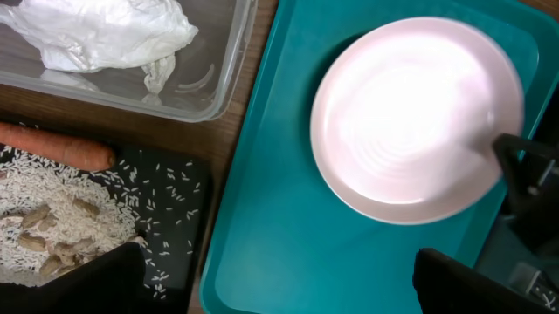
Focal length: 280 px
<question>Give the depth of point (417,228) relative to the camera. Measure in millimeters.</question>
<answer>328 mm</answer>
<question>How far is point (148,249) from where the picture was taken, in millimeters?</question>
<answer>295 mm</answer>
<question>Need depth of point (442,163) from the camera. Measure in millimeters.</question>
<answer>308 mm</answer>
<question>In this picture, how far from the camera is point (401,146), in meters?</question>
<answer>0.302 m</answer>
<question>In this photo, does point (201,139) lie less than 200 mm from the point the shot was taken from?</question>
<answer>No</answer>
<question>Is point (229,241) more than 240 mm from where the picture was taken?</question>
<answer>Yes</answer>
